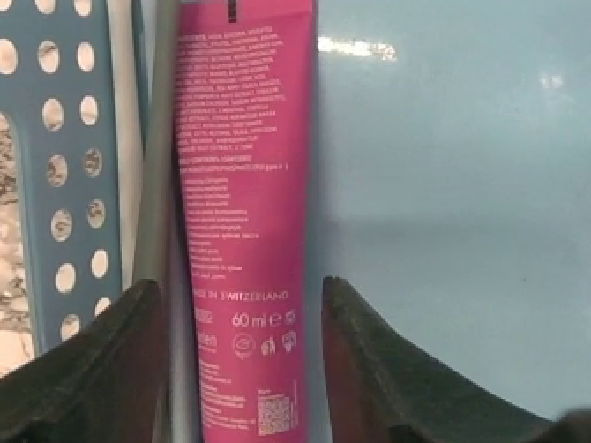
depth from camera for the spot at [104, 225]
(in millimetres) I'd say 199 millimetres.
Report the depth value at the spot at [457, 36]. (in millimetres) 179 millimetres.
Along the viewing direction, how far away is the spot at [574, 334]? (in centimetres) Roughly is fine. Depth: 19 centimetres.
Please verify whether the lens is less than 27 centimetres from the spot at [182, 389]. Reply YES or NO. YES
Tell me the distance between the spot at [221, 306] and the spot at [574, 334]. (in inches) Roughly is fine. Close to 4 inches.
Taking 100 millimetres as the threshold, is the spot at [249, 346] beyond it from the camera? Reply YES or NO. YES
